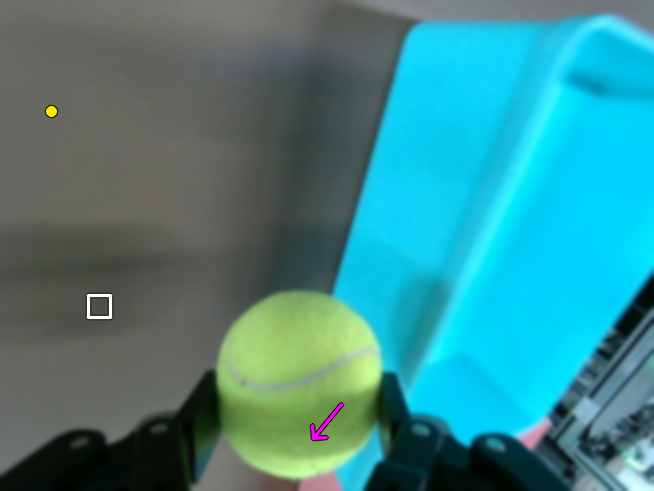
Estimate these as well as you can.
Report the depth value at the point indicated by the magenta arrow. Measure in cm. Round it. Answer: 13
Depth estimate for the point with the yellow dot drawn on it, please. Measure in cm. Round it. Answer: 15
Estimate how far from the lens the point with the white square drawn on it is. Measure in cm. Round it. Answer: 20
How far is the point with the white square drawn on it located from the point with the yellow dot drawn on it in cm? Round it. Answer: 9
